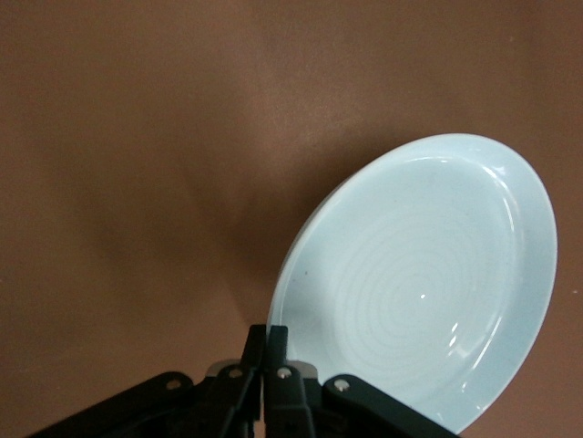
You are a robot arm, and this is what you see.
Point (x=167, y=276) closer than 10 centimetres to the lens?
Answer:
No
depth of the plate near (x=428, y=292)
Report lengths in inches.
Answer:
7.6 inches
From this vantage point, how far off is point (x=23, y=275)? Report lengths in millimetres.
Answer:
216 millimetres
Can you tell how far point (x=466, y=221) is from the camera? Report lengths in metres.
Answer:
0.185 metres
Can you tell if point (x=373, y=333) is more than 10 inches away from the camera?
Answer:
No
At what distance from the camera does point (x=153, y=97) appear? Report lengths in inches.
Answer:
8.0 inches
